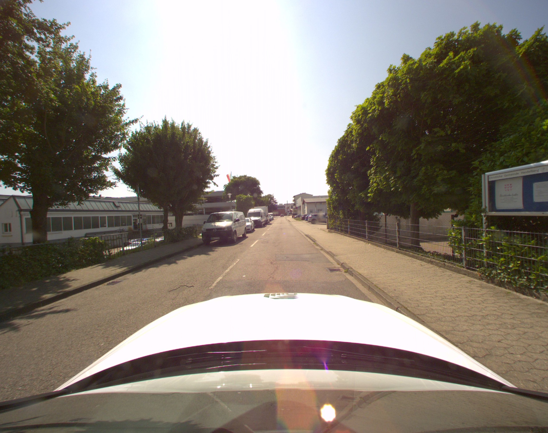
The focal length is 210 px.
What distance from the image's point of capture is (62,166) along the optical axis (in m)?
6.88

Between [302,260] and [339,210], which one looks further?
[339,210]

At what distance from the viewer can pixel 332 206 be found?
15.0 meters

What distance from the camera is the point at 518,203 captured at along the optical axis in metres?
3.43

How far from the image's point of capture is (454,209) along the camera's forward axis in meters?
5.65

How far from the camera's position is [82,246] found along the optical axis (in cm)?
699

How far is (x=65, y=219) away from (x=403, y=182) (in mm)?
40999

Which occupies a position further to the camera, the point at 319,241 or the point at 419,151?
the point at 319,241

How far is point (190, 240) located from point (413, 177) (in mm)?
12644

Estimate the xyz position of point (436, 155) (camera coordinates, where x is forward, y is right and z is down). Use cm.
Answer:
(622, 482, -177)

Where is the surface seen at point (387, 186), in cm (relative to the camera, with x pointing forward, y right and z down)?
(729, 390, -101)

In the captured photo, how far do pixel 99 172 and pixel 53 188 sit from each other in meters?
2.38

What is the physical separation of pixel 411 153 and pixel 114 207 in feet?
151

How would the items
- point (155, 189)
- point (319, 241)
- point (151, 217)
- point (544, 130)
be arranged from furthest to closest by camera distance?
point (151, 217), point (155, 189), point (319, 241), point (544, 130)

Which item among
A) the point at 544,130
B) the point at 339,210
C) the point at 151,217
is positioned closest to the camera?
the point at 544,130

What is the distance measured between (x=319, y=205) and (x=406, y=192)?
65425 mm

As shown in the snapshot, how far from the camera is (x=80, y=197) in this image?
8026 mm

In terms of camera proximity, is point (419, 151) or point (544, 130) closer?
point (544, 130)

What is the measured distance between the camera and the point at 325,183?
14.8 meters

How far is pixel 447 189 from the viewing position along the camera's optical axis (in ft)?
16.9

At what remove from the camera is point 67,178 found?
6945 millimetres

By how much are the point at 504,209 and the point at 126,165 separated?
1451 centimetres

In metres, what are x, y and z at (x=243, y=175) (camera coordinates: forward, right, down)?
(52.15, -8.79, -10.07)
